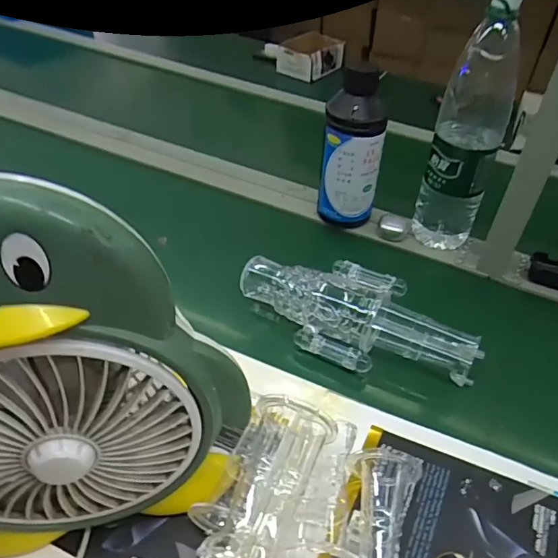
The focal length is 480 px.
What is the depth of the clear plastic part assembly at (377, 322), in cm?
58.4
